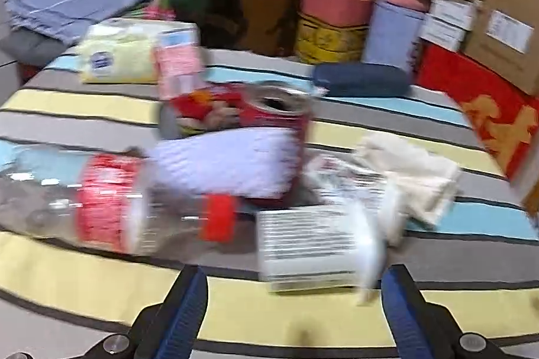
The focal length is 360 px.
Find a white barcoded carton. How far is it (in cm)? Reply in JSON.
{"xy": [308, 247], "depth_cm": 19.1}
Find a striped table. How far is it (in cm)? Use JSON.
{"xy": [6, 265], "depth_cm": 17.6}
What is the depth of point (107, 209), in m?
0.177
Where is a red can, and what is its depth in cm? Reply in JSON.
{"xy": [267, 111], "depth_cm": 22.2}
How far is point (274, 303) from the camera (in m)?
0.208
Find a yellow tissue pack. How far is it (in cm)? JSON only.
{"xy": [119, 52], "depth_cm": 34.7}
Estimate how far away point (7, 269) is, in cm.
17.4
